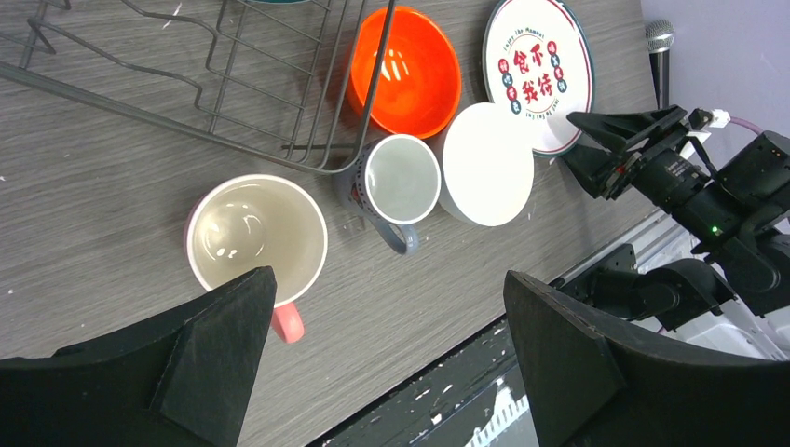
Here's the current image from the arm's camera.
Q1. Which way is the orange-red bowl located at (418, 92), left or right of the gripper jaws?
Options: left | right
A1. right

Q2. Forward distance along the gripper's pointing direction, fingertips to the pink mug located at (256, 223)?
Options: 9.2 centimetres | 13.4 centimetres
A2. 13.4 centimetres

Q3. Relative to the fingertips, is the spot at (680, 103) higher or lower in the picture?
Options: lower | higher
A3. higher

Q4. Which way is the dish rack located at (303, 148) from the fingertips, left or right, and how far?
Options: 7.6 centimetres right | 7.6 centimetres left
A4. 7.6 centimetres left

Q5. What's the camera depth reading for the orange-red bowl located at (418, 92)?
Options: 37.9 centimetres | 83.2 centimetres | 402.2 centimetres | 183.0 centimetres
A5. 37.9 centimetres

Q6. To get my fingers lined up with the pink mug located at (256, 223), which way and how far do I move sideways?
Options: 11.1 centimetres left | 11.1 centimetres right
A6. 11.1 centimetres left

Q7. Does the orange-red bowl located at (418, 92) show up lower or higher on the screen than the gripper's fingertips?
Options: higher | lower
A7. higher

